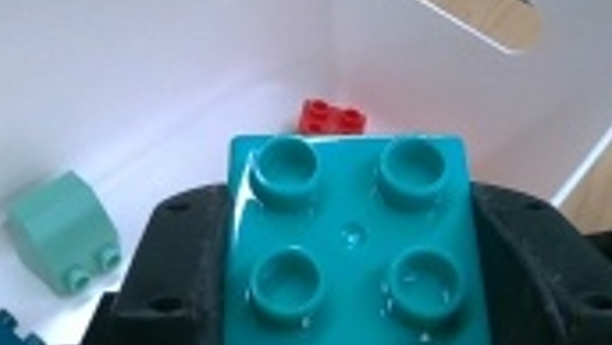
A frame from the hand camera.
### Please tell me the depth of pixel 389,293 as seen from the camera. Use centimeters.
Approx. 9.2 cm.

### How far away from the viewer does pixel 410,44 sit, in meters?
Approx. 0.358 m.

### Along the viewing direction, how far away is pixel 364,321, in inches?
Approx. 3.6 in.

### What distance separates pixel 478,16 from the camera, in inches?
Approx. 19.7 in.

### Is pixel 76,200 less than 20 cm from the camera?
Nope.

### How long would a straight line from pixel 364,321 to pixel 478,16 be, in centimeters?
Approx. 43.6 cm.

